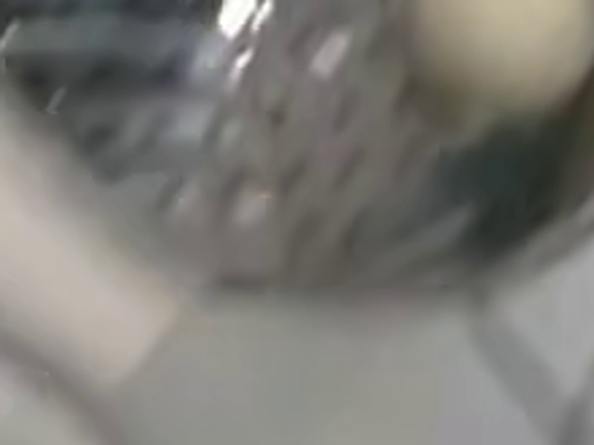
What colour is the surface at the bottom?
The surface at the bottom is grey.
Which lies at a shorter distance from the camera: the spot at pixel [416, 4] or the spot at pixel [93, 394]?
the spot at pixel [416, 4]
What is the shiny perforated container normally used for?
A container with holes like that is normally used for draining or steaming food.
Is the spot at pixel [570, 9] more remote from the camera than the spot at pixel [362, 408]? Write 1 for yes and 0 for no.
0
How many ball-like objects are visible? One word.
One
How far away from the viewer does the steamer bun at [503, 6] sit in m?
0.335 m
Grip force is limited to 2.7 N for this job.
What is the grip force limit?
2.7 N
